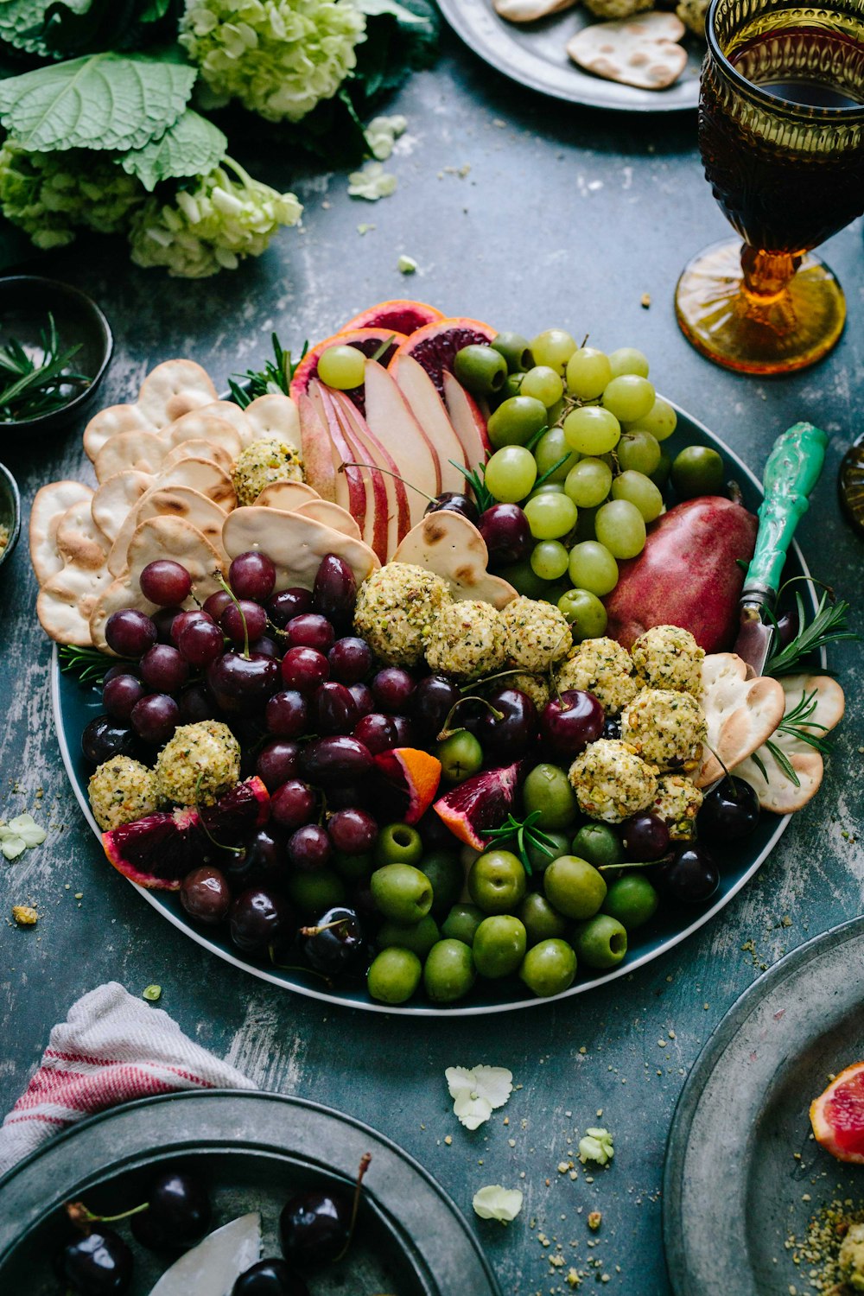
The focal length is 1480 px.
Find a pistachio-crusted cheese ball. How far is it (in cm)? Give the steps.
Position in the image: (399, 611)
Opposite edges: (381, 660), (416, 565)
Size in pixels = sqrt((416 - 381)^2 + (660 - 565)^2) = 101 px
Physical size ≈ 4.0 cm
Distance = focal length * physical size / size in pixels = 1480 * 4.0 / 101 = 58.6 cm
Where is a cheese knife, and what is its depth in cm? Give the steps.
Position in the image: (778, 534)
Opposite edges: (754, 674), (803, 422)
Size in pixels = sqrt((803 - 754)^2 + (674 - 422)^2) = 257 px
Physical size ≈ 10.9 cm
Distance = focal length * physical size / size in pixels = 1480 * 10.9 / 257 = 62.8 cm
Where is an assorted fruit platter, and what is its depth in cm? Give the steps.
Position in the image: (425, 665)
Opposite edges: (36, 549), (820, 775)
Size in pixels = sqrt((820 - 36)^2 + (775 - 549)^2) = 816 px
Physical size ≈ 32.7 cm
Distance = focal length * physical size / size in pixels = 1480 * 32.7 / 816 = 59.3 cm
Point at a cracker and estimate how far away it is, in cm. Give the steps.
Position in the image: (293, 544)
Opposite edges: (225, 526), (378, 567)
Size in pixels = sqrt((378 - 225)^2 + (567 - 526)^2) = 158 px
Physical size ≈ 6.5 cm
Distance = focal length * physical size / size in pixels = 1480 * 6.5 / 158 = 60.9 cm
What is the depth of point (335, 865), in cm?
57.5
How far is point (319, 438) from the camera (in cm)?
63.7
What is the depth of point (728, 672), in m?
0.598
